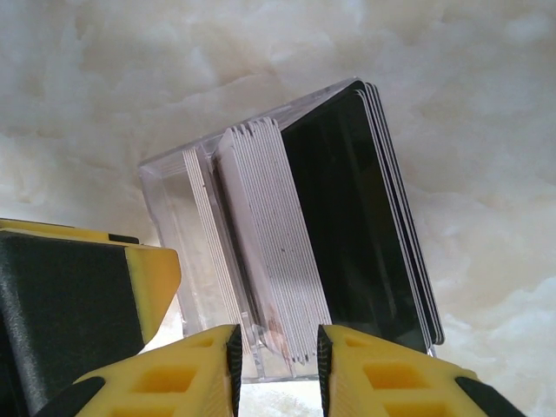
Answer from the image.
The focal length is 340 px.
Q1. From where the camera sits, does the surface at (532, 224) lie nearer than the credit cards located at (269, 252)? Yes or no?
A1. no

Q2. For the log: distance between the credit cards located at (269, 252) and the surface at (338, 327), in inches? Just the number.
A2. 1.4

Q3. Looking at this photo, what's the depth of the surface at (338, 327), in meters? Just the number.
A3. 0.086

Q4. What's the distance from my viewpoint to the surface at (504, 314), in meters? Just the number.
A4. 0.166

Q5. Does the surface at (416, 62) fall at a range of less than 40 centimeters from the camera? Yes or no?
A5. yes

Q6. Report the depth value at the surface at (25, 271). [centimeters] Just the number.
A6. 9.3

